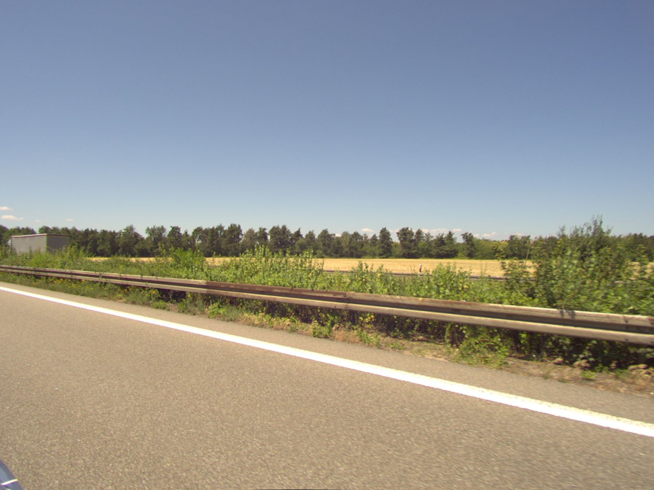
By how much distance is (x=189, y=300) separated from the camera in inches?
451

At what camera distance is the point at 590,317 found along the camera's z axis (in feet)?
16.2

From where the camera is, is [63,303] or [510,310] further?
[63,303]

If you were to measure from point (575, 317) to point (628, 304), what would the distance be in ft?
1.99

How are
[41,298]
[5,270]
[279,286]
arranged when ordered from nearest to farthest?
1. [279,286]
2. [41,298]
3. [5,270]

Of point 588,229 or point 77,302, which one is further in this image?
point 588,229

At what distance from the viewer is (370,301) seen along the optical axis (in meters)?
6.74

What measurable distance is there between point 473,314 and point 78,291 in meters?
12.4

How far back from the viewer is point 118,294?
1169 centimetres

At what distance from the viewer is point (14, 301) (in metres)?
11.4

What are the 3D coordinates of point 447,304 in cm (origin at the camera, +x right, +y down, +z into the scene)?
(170, 82, 593)

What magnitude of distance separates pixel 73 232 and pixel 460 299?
178 feet

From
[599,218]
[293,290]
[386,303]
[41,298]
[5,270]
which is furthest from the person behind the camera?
[599,218]

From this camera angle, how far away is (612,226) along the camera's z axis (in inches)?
965

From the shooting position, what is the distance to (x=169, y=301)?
454 inches

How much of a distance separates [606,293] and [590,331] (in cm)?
80

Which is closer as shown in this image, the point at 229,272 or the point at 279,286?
the point at 279,286

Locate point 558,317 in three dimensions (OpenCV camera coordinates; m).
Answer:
(2.80, 0.86, 5.15)

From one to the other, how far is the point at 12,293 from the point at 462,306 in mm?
14885

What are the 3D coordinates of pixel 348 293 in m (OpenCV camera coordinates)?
(0.35, 0.80, 6.95)

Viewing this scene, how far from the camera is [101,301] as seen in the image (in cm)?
1141

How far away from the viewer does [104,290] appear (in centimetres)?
1253

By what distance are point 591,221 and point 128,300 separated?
25.4 m
